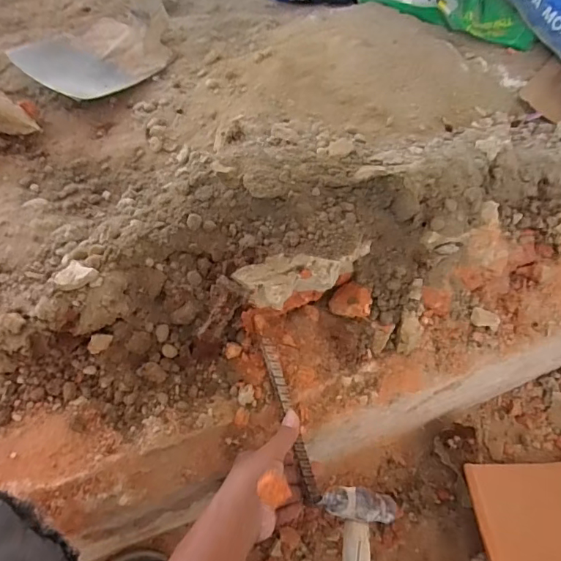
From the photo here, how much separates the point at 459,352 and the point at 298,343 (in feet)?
0.689

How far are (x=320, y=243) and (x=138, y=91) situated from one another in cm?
43.9

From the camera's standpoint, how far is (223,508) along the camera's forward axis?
41.5cm

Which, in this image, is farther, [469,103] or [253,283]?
[469,103]

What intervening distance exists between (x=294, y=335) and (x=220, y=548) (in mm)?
253

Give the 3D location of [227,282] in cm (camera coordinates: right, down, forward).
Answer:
(-5.9, 0.2, 52.1)

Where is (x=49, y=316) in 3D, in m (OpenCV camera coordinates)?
(-0.242, 0.037, 0.490)

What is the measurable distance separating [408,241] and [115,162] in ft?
1.353

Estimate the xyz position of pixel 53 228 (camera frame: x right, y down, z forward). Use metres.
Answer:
(-0.280, -0.065, 0.575)

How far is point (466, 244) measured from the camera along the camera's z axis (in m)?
0.600

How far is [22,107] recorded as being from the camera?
663 millimetres

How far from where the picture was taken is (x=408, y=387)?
565mm

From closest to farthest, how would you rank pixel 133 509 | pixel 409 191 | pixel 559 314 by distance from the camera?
pixel 133 509 < pixel 409 191 < pixel 559 314

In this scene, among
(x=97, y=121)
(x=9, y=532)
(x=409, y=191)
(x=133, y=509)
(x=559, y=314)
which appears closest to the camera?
(x=9, y=532)

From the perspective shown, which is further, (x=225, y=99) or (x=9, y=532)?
(x=225, y=99)

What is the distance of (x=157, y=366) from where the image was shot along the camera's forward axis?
1.694ft

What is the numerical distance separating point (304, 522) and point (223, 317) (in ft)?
1.251

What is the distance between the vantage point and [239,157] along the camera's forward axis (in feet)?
1.839

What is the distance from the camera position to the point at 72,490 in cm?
47.2

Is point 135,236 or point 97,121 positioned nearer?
point 135,236

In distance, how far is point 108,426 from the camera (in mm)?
499

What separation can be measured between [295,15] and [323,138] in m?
0.413

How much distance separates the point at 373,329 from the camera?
0.572 meters
